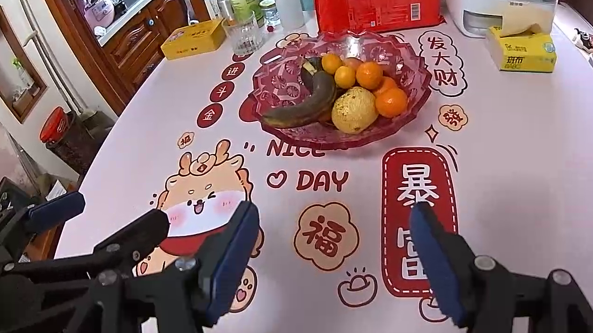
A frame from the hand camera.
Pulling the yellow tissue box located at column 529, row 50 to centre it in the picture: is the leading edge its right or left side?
left
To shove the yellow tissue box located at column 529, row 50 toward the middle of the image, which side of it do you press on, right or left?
right
